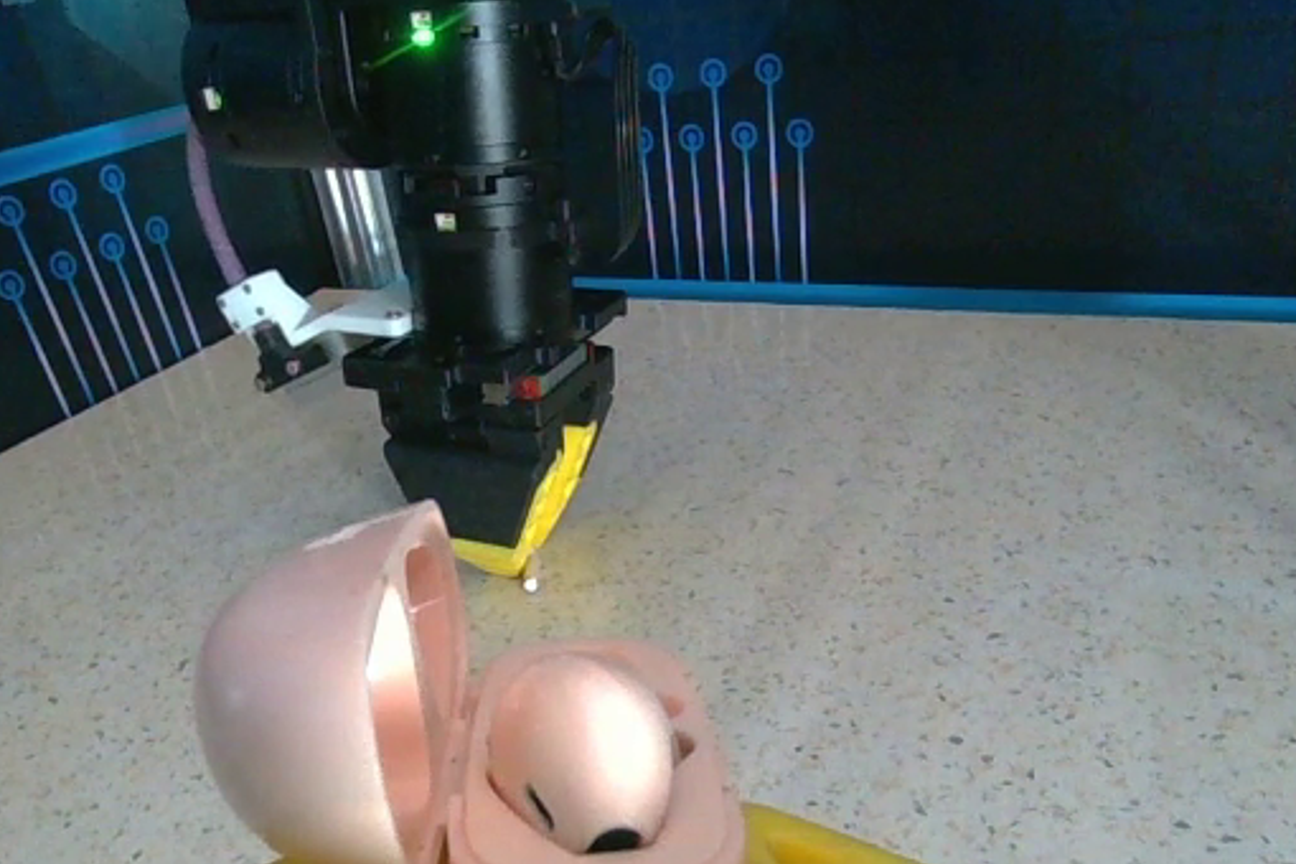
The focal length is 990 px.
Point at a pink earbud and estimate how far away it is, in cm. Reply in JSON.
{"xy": [583, 740], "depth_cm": 6.4}
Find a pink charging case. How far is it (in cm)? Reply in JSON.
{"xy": [341, 707], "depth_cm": 5.8}
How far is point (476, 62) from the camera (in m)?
0.291
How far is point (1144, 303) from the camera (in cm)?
55.6
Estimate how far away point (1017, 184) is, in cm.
56.8
